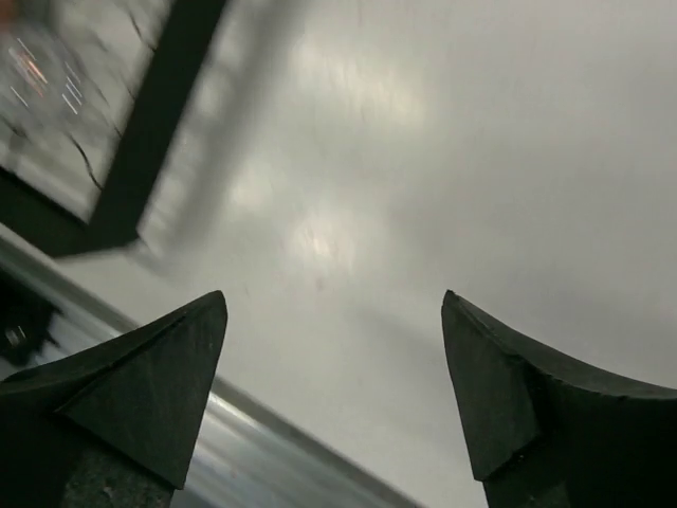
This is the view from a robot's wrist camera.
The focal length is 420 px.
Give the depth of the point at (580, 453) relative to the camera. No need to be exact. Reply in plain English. Roughly 61 millimeters from the viewpoint.
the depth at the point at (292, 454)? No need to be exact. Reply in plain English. The camera is 323 millimeters from the point at (292, 454).
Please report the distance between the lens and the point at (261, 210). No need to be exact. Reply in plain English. The depth is 305 millimeters.
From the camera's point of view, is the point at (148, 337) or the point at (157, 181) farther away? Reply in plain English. The point at (157, 181) sits farther back.
